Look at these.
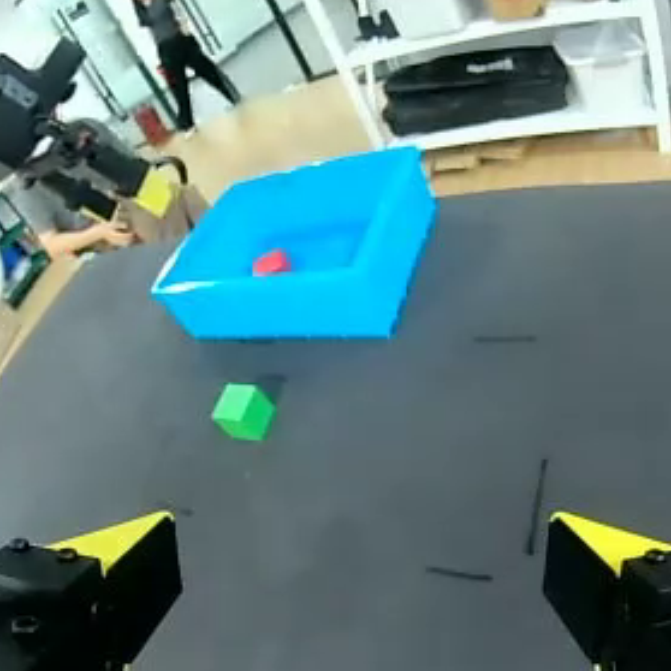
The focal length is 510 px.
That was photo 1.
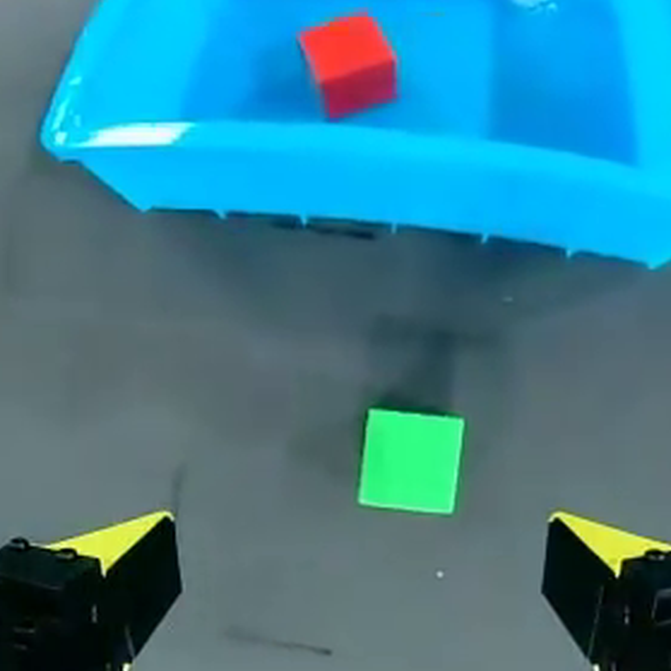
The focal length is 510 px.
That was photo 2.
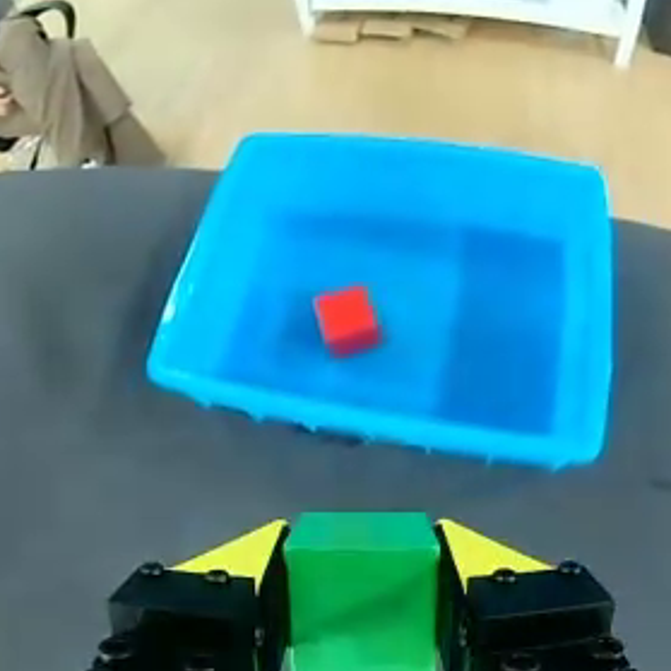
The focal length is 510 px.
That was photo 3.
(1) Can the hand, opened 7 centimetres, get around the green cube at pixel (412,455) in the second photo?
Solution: Yes.
